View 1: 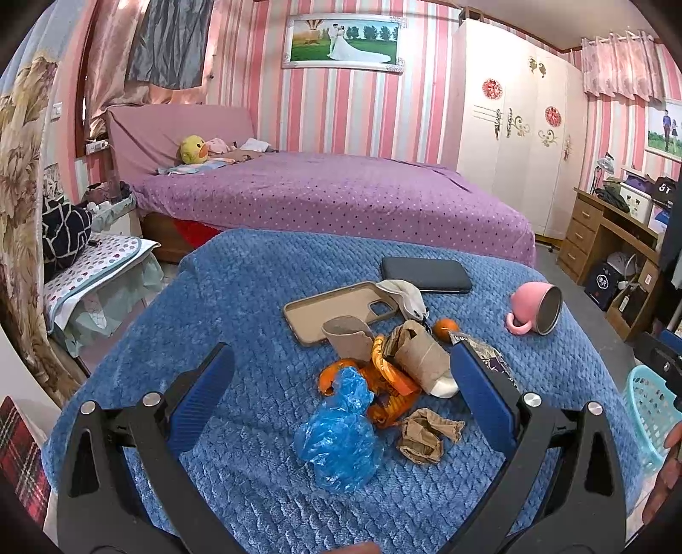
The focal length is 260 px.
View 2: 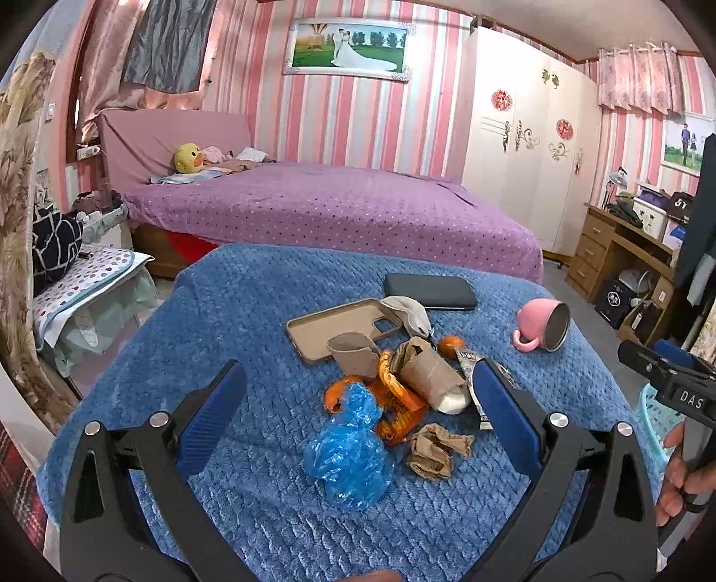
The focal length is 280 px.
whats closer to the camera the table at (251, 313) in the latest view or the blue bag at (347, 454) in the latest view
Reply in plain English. The blue bag is closest.
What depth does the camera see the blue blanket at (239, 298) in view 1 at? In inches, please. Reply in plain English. Maybe 13.9 inches.
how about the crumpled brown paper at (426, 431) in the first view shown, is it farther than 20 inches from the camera Nope
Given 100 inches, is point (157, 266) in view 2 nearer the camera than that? Yep
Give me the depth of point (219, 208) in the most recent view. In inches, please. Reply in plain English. About 40.7 inches from the camera.
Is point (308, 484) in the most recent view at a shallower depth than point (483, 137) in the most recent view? Yep
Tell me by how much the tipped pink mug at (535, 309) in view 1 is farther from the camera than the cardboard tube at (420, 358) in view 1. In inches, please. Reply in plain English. The gap is 2.5 inches.
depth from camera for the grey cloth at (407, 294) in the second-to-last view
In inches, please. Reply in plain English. Looks like 13.7 inches.
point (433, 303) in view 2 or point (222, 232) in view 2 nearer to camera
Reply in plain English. Point (433, 303) in view 2, it seems.
